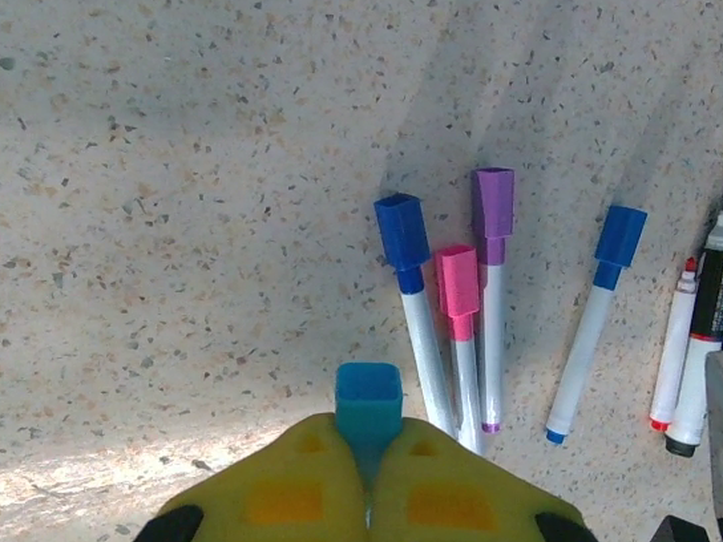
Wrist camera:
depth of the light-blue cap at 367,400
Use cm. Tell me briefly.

Around 8.4 cm.

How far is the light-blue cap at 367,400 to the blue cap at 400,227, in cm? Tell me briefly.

Best guess: 9.3 cm.

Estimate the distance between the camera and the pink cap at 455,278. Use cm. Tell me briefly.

Looks like 18.5 cm.

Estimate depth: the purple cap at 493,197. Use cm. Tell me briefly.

Estimated at 18.1 cm.

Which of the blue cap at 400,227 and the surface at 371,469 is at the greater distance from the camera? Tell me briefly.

The blue cap at 400,227 lies farther out.

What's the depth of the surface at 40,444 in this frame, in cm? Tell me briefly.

15.3 cm from the camera.

